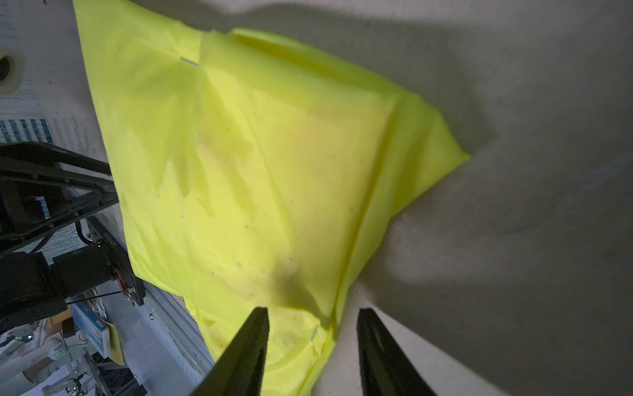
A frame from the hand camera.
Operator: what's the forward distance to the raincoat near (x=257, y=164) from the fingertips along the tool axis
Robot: 0.8 in.
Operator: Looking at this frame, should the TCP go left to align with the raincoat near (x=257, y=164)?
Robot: Yes.
